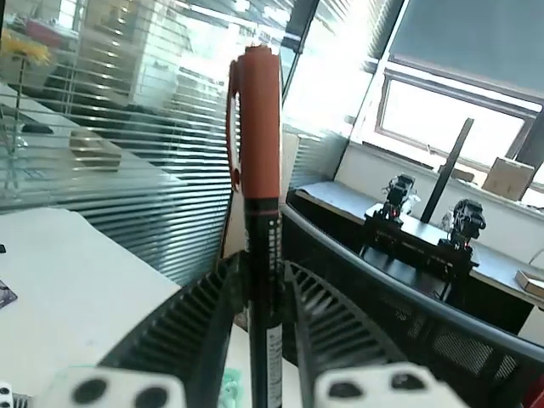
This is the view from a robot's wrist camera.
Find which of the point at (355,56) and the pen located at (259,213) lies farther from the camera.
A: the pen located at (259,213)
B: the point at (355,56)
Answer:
B: the point at (355,56)
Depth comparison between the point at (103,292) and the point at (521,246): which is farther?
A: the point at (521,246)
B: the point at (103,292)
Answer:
A: the point at (521,246)
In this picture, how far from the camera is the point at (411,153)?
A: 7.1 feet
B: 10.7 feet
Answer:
A: 7.1 feet
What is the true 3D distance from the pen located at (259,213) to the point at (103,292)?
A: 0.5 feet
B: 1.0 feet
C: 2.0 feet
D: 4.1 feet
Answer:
C: 2.0 feet
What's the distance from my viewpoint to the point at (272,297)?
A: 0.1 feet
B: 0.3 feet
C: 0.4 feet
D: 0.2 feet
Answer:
C: 0.4 feet
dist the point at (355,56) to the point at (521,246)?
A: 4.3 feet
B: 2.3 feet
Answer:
A: 4.3 feet
